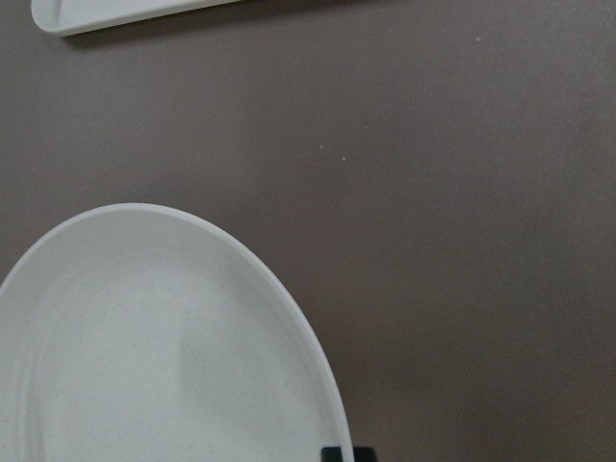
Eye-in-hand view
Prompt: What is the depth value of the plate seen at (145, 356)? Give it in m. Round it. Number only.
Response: 0.21

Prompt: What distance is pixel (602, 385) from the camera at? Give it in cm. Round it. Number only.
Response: 18

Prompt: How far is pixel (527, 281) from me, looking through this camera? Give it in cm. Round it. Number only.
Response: 19

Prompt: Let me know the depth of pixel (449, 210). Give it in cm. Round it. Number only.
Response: 21

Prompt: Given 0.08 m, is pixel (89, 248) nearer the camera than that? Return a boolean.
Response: False

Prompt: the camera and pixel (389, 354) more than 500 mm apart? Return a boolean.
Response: False

